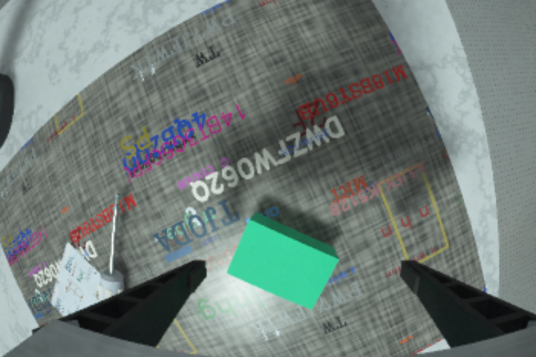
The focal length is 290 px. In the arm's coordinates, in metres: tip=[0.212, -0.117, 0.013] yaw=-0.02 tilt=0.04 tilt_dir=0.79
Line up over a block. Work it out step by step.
Block: at (282, 261)
Spot straight below the gripper: (302, 257)
Gap right in the image ≈ -0.012 m
Gap up in the image ≈ -0.002 m
Image right, in the arm's axes = (cos(yaw), sin(yaw)) = (cos(-0.02), sin(-0.02)) = (1.000, -0.020)
Image up, in the arm's axes = (-sin(yaw), cos(yaw)) = (0.020, 1.000)
Move = gap right × image right + gap up × image up = -0.012 × (1.000, -0.020) + (-0.002) × (0.020, 1.000) = (-0.012, -0.002) m
Target = tip + move = (0.212, -0.117) + (-0.012, -0.002) = (0.200, -0.119) m
Distance to move = √((-0.012)² + (-0.002)²) = 0.012 m
Lined up before moving (within 0.02 m)? 0.012 < 0.02, so yes
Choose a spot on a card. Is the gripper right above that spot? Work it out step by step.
Card: at (75, 284)
Spot straight below the gripper: (302, 257)
Gap right in the image ≈ -0.206 m
Gap up in the image ≈ -0.048 m
Image right, in the arm's axes = (cos(yaw), sin(yaw)) = (cos(-0.02), sin(-0.02)) = (1.000, -0.020)
Image up, in the arm's axes = (-sin(yaw), cos(yaw)) = (0.020, 1.000)
Move = gap right × image right + gap up × image up = -0.206 × (1.000, -0.020) + (-0.048) × (0.020, 1.000) = (-0.207, -0.044) m
Target = tip + move = (0.212, -0.117) + (-0.207, -0.044) = (0.005, -0.161) m
Distance to move = √((-0.207)² + (-0.044)²) = 0.212 m
Lined up (within 0.02 m)? 0.212 ≥ 0.02, so no
